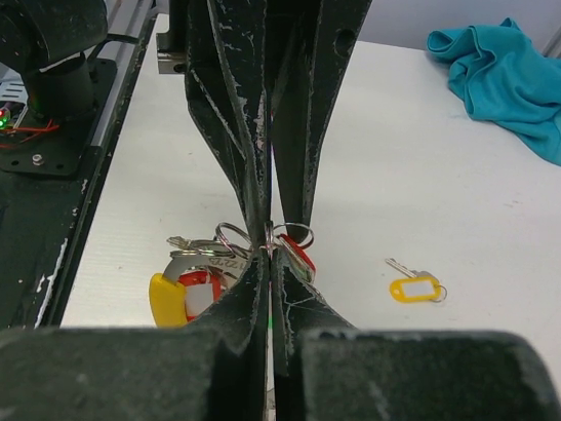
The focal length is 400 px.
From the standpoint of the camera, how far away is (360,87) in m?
0.562

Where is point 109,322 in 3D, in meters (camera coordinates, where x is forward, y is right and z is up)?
(0.303, -0.131, -0.086)

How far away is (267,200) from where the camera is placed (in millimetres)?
152

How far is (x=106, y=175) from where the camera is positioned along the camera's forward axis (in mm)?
393

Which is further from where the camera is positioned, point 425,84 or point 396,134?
point 425,84

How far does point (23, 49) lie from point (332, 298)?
333mm

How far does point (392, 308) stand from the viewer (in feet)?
1.154

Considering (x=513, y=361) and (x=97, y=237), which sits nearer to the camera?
(x=513, y=361)

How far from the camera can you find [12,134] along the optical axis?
39.1 cm

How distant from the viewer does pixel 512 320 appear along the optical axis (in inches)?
14.34

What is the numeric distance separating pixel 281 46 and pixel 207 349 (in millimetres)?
134

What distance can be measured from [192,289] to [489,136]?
503mm

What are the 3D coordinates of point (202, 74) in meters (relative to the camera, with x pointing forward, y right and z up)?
(0.163, -0.032, 0.056)

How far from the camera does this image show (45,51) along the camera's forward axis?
32.9cm

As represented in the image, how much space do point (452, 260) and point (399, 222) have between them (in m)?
0.063

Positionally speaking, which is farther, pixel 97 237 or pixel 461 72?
pixel 461 72

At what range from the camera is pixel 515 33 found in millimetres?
543

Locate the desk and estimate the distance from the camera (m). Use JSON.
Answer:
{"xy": [482, 230], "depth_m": 0.429}
